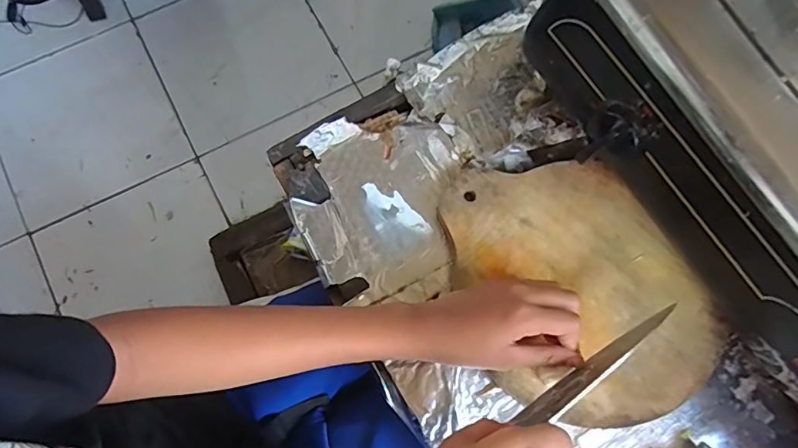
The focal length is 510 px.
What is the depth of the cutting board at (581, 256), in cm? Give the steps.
Endpoints: (472, 168), (676, 408)
Real size ≈ 28.7 cm
Size in pixels = √((676 - 472)² + (408 - 168)²) = 315 px
Depth = focal length · real size / size in pixels = 510 · 28.7 / 315 = 46.5 cm
